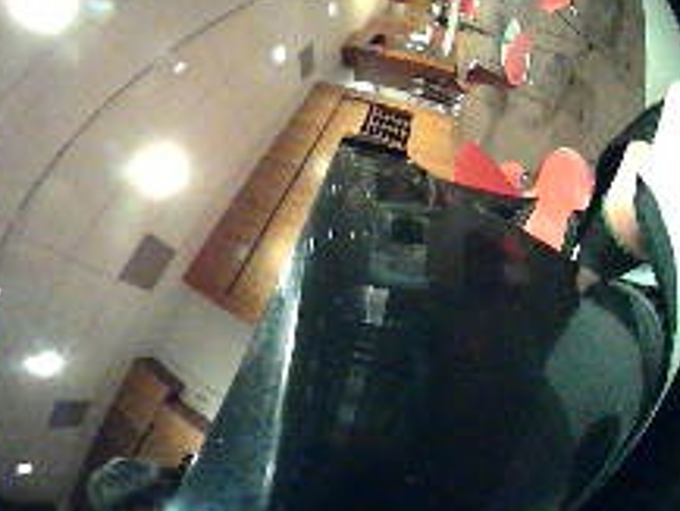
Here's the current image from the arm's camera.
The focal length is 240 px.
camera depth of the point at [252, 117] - 241 cm
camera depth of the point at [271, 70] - 222 cm
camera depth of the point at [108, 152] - 114 cm
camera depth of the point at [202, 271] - 279 cm
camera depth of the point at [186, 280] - 276 cm
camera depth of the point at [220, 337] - 277 cm
